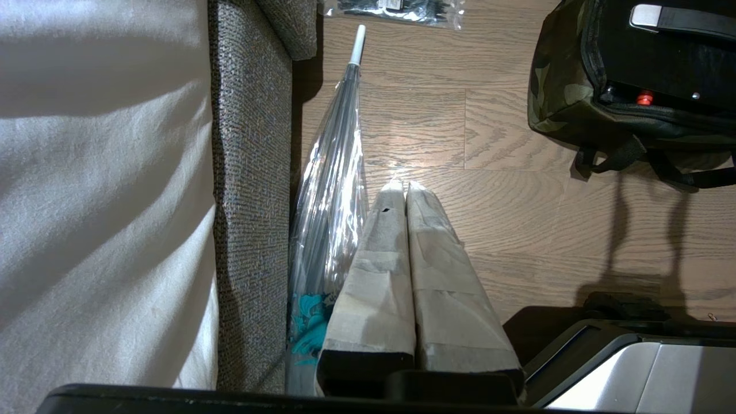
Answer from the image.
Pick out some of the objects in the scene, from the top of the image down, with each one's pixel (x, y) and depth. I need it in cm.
- gray fabric sofa: [255, 45]; 33.6 cm
- camouflage bag: [568, 102]; 47.9 cm
- clear plastic umbrella: [330, 213]; 55.2 cm
- white blanket: [107, 267]; 16.8 cm

